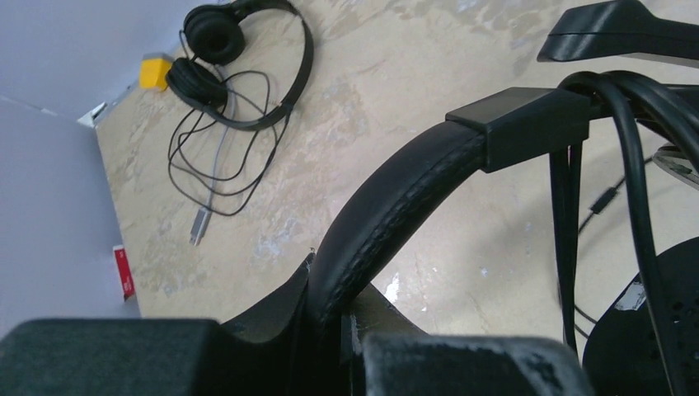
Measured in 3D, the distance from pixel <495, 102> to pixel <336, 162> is 30.8 cm.
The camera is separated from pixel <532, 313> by 29.3 cm.
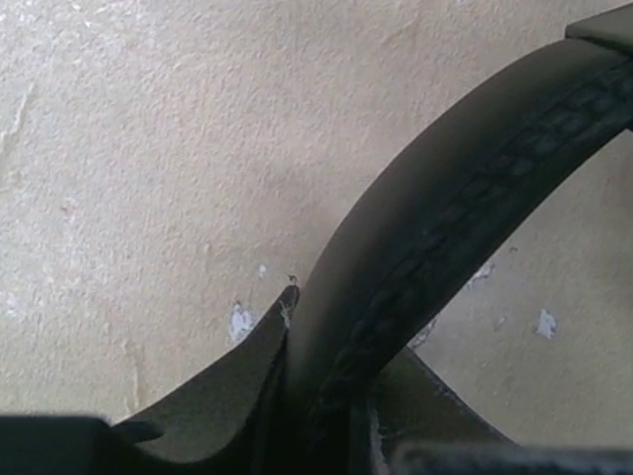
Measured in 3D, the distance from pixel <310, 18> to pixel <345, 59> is 1.1 cm.
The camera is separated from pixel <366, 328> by 8.4 cm.
